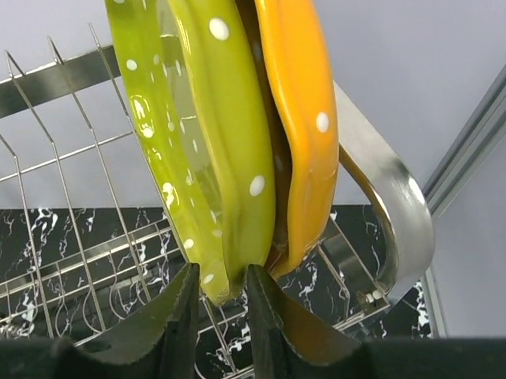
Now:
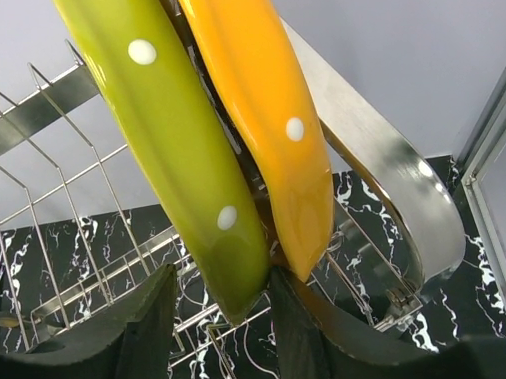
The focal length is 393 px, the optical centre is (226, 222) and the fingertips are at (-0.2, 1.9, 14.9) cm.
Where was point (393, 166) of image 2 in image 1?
[387, 177]
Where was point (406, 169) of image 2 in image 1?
[397, 181]
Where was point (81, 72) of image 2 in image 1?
[102, 54]
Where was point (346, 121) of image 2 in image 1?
[351, 133]
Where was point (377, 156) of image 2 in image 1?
[374, 166]
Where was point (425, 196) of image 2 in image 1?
[410, 205]
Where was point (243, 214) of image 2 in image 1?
[267, 187]
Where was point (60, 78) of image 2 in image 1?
[74, 58]
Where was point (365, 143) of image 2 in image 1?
[365, 154]
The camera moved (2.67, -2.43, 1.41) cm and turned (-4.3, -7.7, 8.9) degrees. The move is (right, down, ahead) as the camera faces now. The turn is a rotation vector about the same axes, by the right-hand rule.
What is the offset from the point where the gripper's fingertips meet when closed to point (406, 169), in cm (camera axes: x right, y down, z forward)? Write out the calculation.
Match in image 1: (397, 181)
Lens distortion: small
With the camera's turn undone = (397, 181) rotated by (4.3, 7.7, -8.9) degrees = (455, 114)
Disparity in y = 114 - 169 = -55 px
Pixels from centre = 114 - 222 = -108 px
Depth = (focal length * move down - pixels from centre * move ahead) / disparity = (393 * (-2.43) - (-108) * 1.41) / (-55) = (-954.99 - (-152.28)) / (-55) = -802.71 / (-55) = 14.6 cm
Right of the camera = (x - centre x) * depth / focal length = (406 - 226) * 14.6 / 393 = 6.7 cm
Down from the camera = (y - centre y) * depth / focal length = (169 - 222) * 14.6 / 393 = -2.0 cm
Offset = (right, down, depth) - fingertips = (6.7, -2.0, 14.6) - (-0.2, 1.9, 14.9) = (6.9, -3.9, -0.3) cm
Would closing now pinch that exact spot? no
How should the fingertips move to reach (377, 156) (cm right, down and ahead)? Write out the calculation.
Match in image 1: (374, 166)
Lens distortion: small
With the camera's turn undone = (374, 166) rotated by (4.3, 7.7, -8.9) degrees = (427, 103)
Disparity in y = 103 - 156 = -53 px
Pixels from centre = 103 - 222 = -119 px
Depth = (focal length * move down - pixels from centre * move ahead) / disparity = (393 * (-2.43) - (-119) * 1.41) / (-53) = (-954.99 - (-167.79)) / (-53) = -787.2 / (-53) = 14.9 cm
Right of the camera = (x - centre x) * depth / focal length = (377 - 226) * 14.9 / 393 = 5.7 cm
Down from the camera = (y - centre y) * depth / focal length = (156 - 222) * 14.9 / 393 = -2.5 cm
Offset = (right, down, depth) - fingertips = (5.7, -2.5, 14.9) - (-0.2, 1.9, 14.9) = (5.9, -4.4, 0.0) cm
Would closing now pinch that exact spot? no
